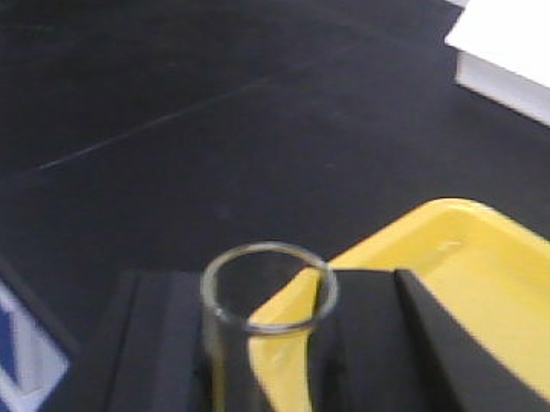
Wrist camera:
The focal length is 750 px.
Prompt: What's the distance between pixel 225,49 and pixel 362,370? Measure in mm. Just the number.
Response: 814

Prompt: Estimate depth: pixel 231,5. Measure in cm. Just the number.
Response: 99.1

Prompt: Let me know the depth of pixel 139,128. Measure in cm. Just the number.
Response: 73.0

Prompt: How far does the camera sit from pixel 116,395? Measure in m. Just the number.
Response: 0.090

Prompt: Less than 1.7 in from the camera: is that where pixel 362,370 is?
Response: no

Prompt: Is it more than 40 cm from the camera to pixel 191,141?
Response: yes

